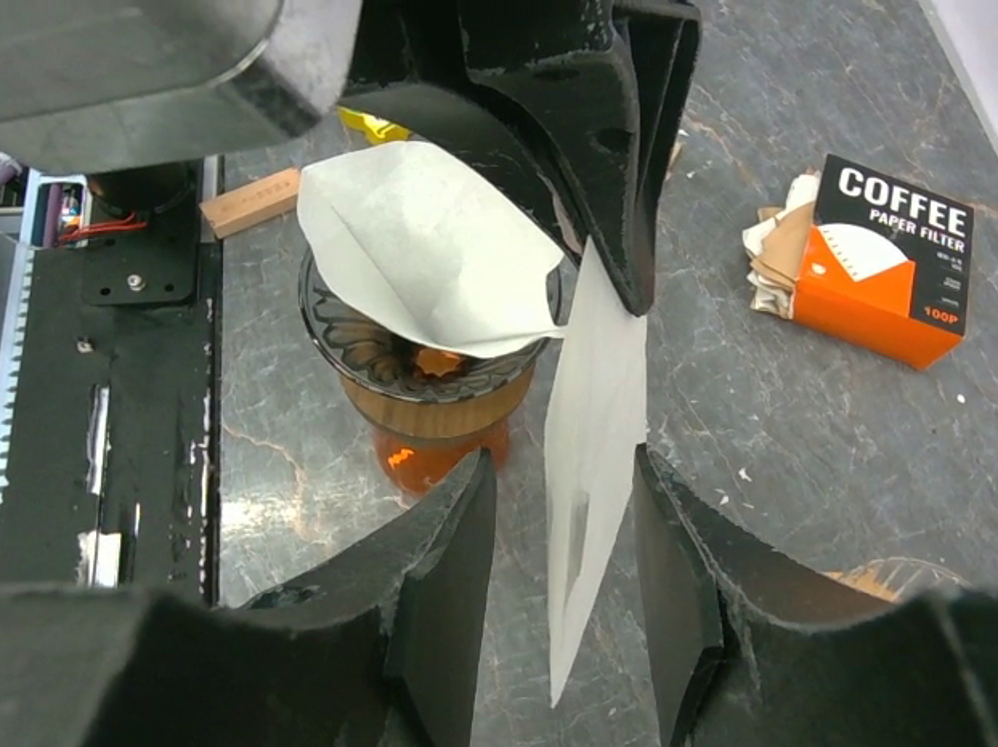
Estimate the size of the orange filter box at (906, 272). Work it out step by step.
Real size ≈ 13.0 cm
Endpoints: (807, 236), (968, 296)
Size in the image = sqrt((968 - 807)^2 + (296 - 236)^2) = 172 px
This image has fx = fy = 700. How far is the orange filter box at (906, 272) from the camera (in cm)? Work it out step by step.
Distance from the camera = focal length * real size / size in the image = 700 * 13.0 / 172 = 52.9 cm
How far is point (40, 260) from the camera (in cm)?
47.4
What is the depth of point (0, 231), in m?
0.481
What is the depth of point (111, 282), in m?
0.469
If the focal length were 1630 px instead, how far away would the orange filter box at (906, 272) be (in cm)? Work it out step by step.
Distance from the camera = focal length * real size / size in the image = 1630 * 13.0 / 172 = 123.2 cm
